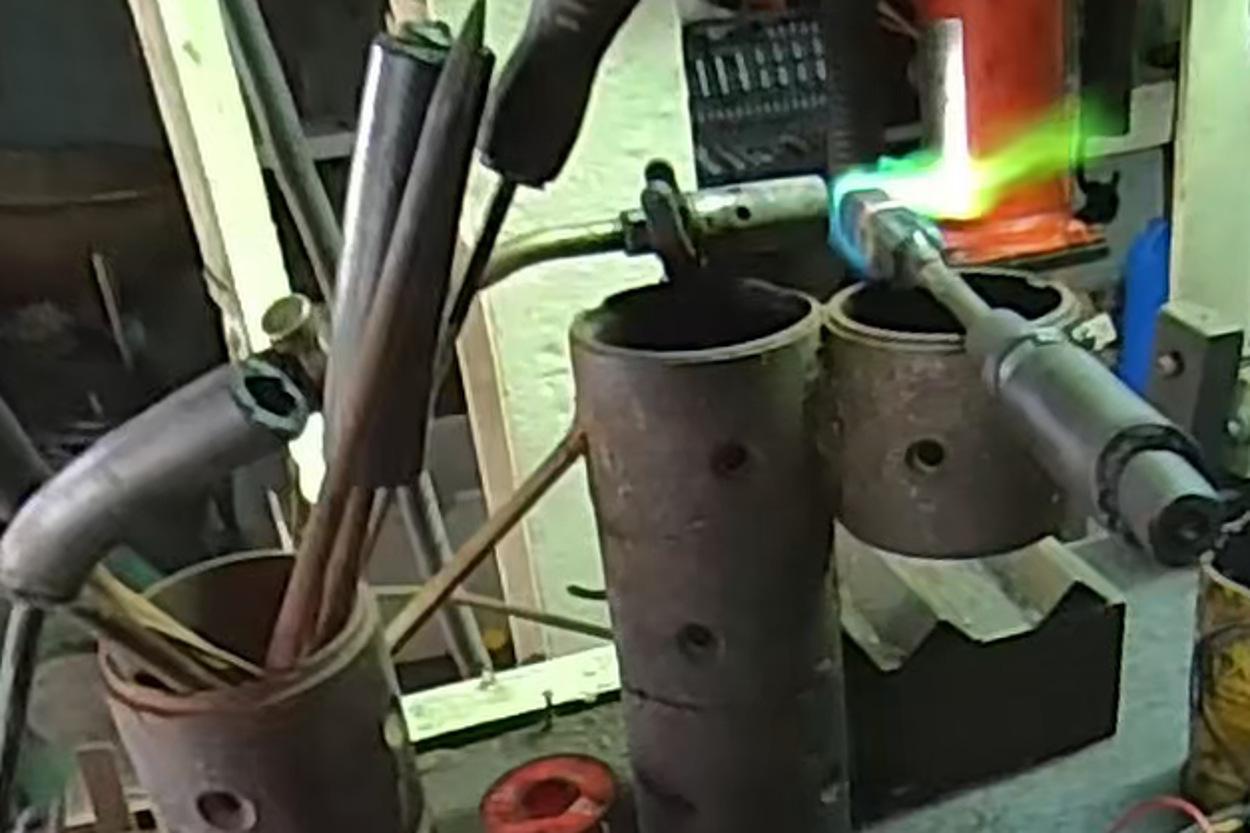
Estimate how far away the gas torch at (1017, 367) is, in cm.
40.8
